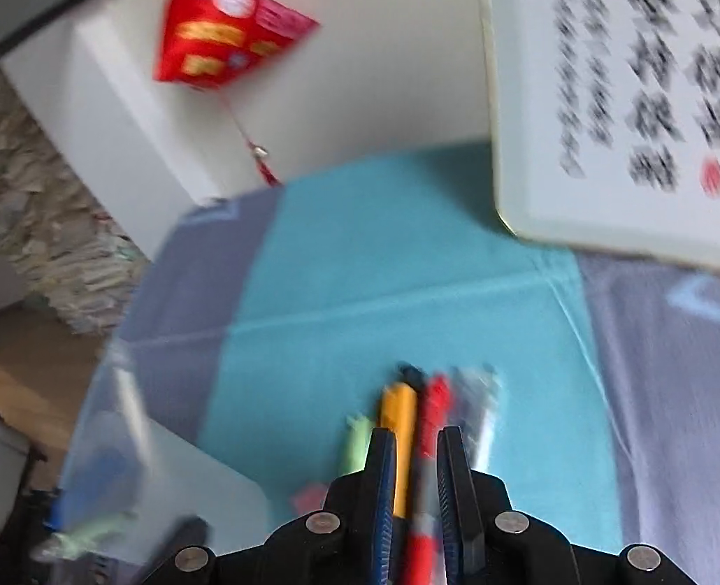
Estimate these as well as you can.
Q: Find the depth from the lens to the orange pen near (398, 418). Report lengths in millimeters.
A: 206 mm
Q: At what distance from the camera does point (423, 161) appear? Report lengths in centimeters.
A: 37.0 cm
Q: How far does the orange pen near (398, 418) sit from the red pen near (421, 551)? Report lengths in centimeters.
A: 6.7 cm
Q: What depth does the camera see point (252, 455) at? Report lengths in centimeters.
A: 24.3 cm
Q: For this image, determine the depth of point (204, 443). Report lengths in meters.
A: 0.264 m
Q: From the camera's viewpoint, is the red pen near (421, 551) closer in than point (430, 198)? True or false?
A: true
